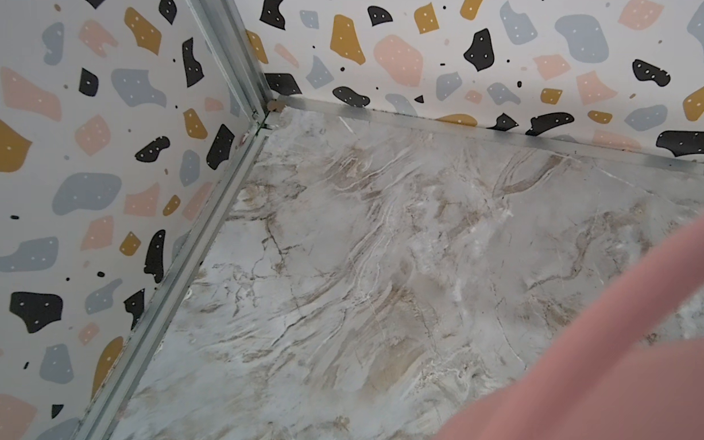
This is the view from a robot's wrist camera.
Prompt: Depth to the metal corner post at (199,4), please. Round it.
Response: 0.46 m.

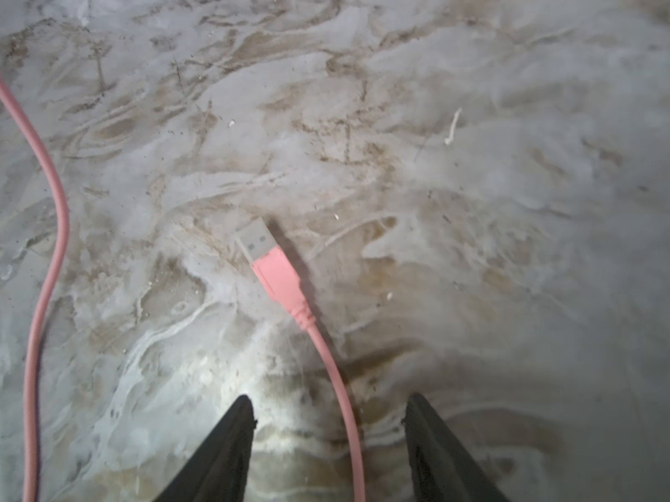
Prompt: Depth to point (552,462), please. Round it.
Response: 0.10 m.

